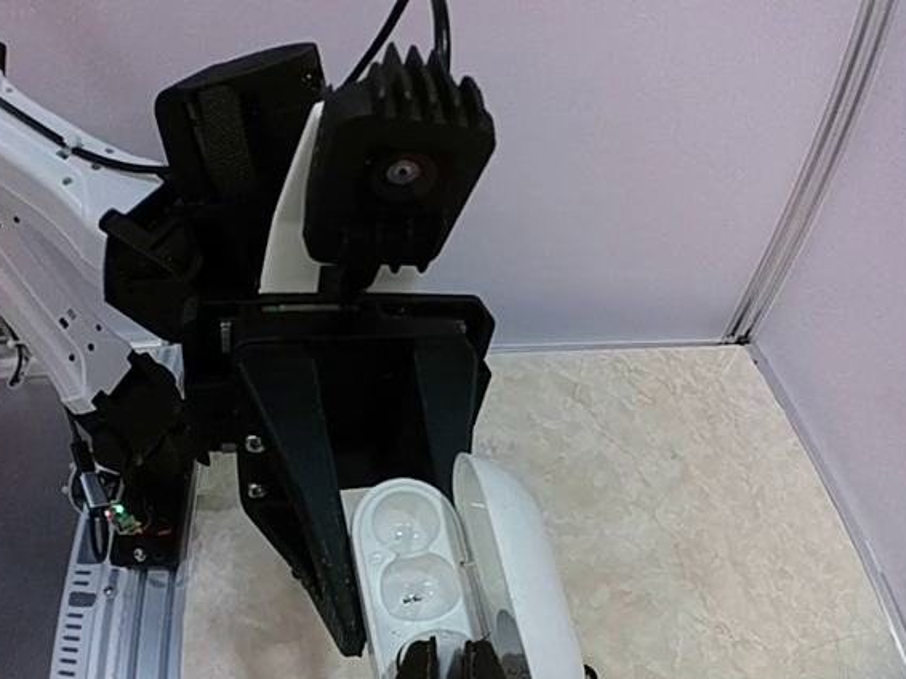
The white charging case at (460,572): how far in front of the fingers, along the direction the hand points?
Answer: 0.019 m
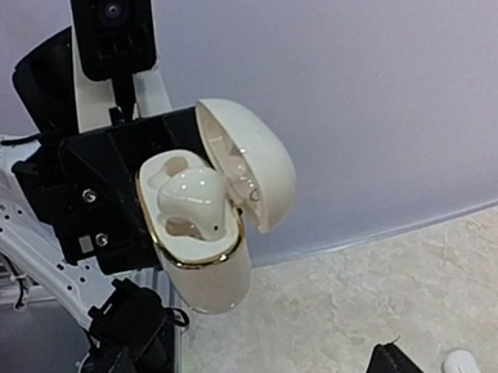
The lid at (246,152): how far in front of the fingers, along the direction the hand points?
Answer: 0.031 m
